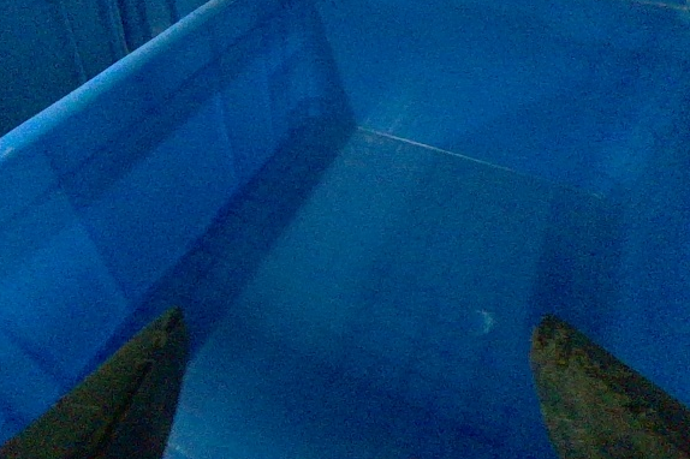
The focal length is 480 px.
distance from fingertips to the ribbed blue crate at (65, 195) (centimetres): 21.4
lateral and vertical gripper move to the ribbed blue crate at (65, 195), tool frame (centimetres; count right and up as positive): [-14.4, -4.7]
